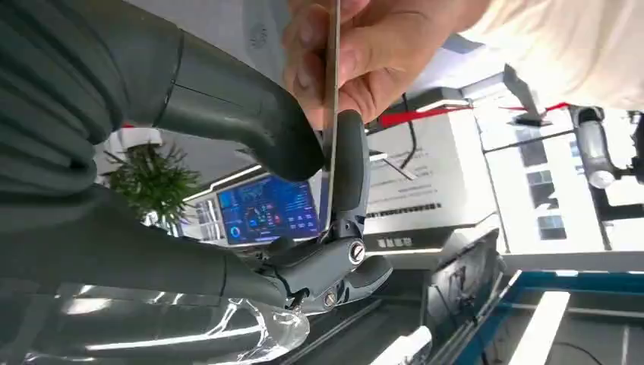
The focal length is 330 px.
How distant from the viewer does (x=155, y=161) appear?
2435mm

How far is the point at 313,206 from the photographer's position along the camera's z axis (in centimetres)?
626.5

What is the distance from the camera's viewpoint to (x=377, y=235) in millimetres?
5764

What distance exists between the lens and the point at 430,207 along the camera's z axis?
16.743ft

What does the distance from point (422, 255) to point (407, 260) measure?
11.66 inches

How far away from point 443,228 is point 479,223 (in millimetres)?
525

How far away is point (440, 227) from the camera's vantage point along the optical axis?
16.591 feet

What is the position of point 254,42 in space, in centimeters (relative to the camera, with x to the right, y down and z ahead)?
(-24.9, -51.7, 118.7)

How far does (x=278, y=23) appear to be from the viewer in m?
1.106

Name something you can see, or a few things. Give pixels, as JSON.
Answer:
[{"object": "card", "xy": [333, 98]}]

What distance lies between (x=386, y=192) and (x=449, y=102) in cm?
171.2

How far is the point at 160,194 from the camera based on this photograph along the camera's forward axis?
2.442 m

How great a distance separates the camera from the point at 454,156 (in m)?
4.760

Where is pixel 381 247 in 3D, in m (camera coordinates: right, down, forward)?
(1.028, 1.094, 5.748)
